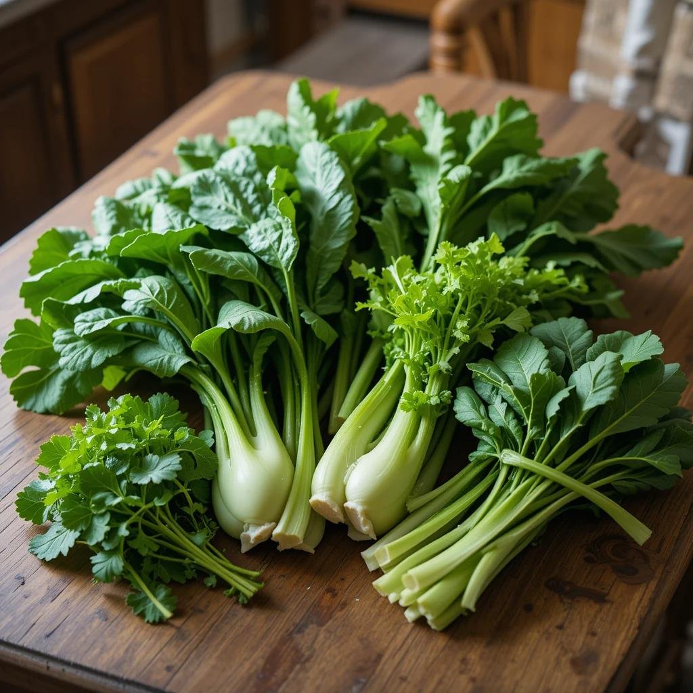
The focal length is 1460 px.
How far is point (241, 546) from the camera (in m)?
1.290
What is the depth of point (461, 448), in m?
1.392
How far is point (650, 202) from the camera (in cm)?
175.6
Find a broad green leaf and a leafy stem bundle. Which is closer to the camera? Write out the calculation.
Broad green leaf: at (325, 217), depth ≈ 147.6 cm
Leafy stem bundle: at (133, 502), depth ≈ 124.0 cm
Depths: 124.0 < 147.6
Closer: leafy stem bundle
